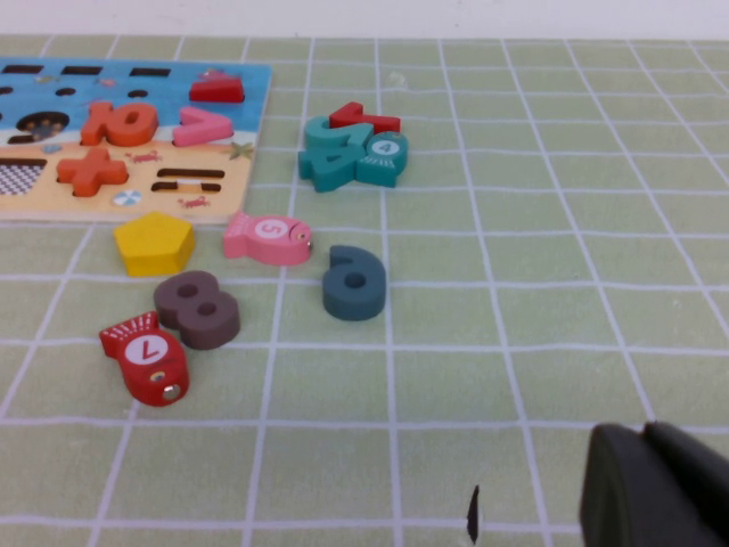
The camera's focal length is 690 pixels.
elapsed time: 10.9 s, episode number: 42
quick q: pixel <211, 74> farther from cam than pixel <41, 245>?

Yes

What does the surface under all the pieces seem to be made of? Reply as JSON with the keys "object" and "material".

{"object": "surface under the pieces", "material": "tile"}

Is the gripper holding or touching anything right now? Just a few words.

Nothing, it looks empty.

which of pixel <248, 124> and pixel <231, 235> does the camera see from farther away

pixel <248, 124>

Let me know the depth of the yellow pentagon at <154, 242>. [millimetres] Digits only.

380

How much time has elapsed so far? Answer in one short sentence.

So far, 10.9 seconds have elapsed.

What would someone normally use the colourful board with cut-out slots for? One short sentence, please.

It is a puzzle board that children use to learn by fitting pieces into matching slots.

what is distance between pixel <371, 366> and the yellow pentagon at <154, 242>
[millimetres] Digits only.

140

